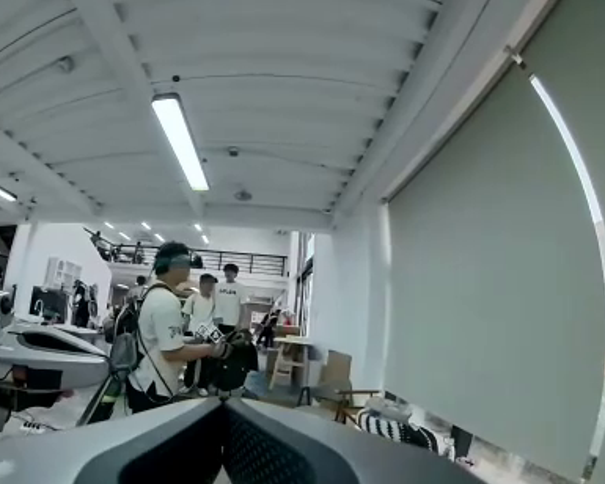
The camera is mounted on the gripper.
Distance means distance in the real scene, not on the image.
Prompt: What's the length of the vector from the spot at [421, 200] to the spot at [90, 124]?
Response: 3.04 m

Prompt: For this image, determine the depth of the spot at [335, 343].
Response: 2.93 m

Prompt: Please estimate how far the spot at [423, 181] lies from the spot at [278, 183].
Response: 1.61 m

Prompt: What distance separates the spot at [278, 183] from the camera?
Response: 2.95 m

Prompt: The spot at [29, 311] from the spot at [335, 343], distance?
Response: 5.34 m

